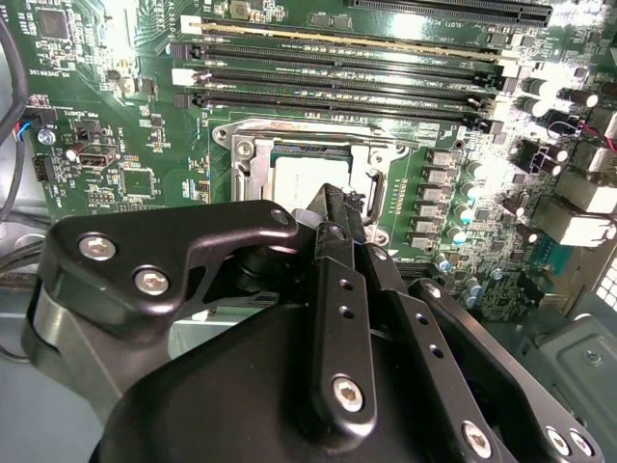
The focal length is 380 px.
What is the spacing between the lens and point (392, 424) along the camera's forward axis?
0.070 meters

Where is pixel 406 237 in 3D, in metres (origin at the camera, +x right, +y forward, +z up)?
(0.060, 0.231, -0.005)

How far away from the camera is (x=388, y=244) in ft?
0.763

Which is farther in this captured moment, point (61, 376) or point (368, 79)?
point (368, 79)

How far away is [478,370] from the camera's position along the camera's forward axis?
0.319 ft

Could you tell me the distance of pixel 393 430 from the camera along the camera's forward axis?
0.069 meters

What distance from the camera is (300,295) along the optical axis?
0.104 m

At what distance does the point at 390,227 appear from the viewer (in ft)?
0.744

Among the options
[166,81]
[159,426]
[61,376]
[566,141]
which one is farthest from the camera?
[566,141]

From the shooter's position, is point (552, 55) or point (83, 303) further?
point (552, 55)

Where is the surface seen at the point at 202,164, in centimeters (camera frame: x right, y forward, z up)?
(-5.6, 20.3, 3.5)

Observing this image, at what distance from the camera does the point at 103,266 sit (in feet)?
0.230

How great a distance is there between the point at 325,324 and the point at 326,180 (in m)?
0.133

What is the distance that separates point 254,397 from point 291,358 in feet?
0.042

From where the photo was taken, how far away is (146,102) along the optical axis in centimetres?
18.6

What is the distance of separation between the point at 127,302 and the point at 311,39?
0.152m

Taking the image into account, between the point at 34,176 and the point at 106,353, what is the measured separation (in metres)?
0.197

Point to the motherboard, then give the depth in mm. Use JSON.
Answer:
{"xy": [126, 145], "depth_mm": 196}
